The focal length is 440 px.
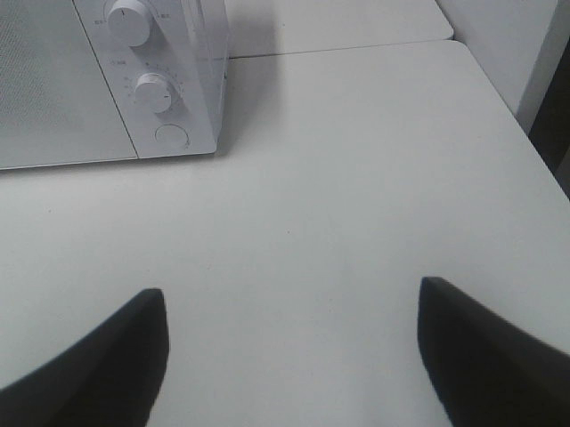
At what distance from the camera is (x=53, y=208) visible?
0.491m

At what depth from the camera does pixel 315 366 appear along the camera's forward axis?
35.5 centimetres

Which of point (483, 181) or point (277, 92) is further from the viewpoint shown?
point (277, 92)

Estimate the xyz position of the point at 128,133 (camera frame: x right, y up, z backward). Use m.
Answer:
(-0.172, 0.071, -0.492)

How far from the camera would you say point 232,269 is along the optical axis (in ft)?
1.383

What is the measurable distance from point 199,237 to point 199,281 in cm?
5.3

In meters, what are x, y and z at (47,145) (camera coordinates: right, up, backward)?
(-0.263, 0.058, -0.497)

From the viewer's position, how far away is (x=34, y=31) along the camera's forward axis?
40.3 centimetres

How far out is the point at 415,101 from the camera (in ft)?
1.919

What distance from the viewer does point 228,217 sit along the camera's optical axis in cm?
46.6

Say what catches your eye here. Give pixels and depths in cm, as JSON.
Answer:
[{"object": "microwave", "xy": [90, 89], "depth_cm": 44.9}]

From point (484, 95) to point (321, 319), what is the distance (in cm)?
38.5

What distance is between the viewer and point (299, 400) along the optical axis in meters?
0.338

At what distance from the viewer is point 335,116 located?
572mm

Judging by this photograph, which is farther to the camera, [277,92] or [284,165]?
[277,92]

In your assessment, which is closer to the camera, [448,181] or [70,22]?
[70,22]

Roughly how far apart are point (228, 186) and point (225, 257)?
97mm

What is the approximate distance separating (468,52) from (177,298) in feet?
1.772
